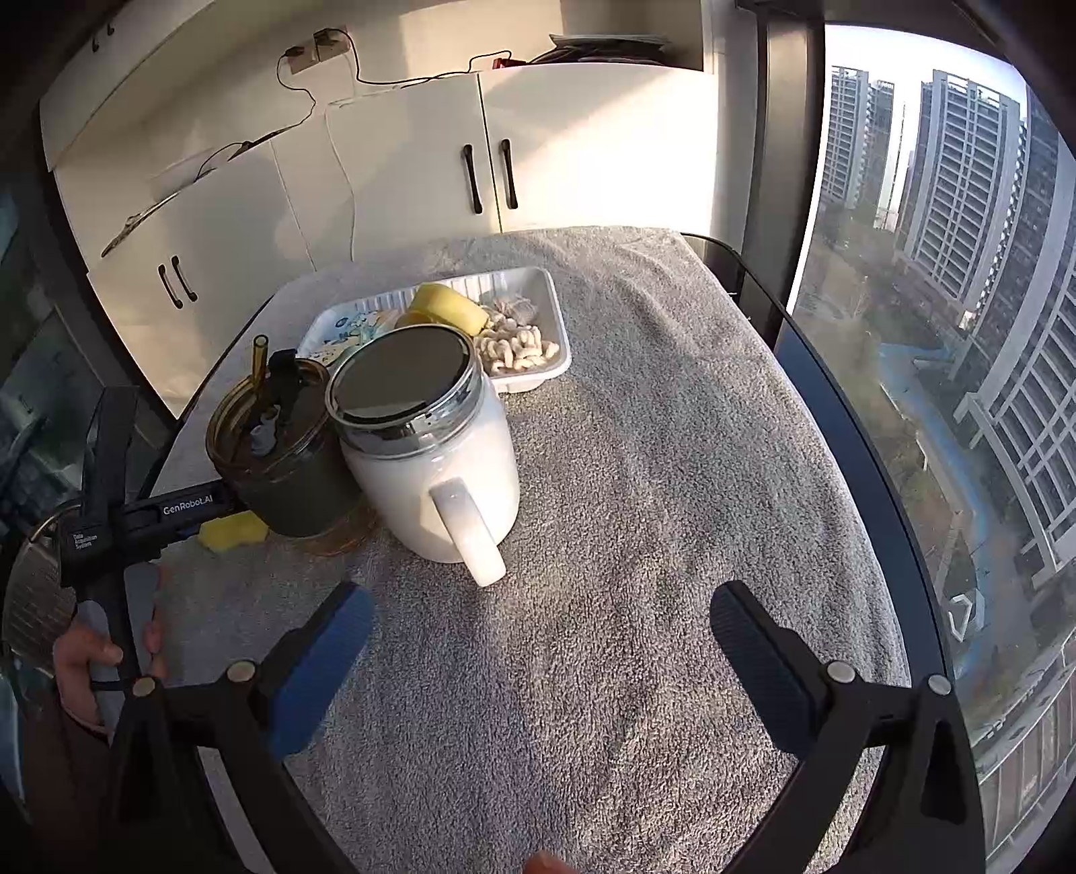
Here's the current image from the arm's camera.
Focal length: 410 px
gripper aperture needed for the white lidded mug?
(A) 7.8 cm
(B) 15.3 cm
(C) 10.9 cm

A

